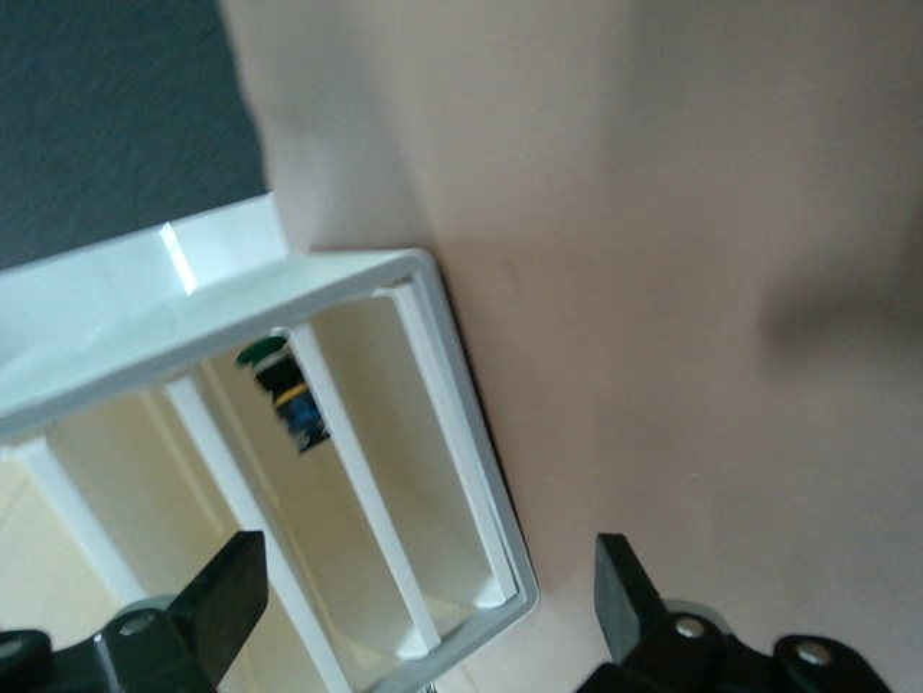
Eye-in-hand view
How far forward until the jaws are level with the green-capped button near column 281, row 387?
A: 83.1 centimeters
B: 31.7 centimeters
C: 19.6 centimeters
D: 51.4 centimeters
C: 19.6 centimeters
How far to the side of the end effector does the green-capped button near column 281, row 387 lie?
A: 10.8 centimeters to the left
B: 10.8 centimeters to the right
A: 10.8 centimeters to the left
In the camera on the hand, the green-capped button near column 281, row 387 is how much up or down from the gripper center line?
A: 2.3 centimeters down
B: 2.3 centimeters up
B: 2.3 centimeters up
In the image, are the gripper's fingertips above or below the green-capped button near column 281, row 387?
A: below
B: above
A: below
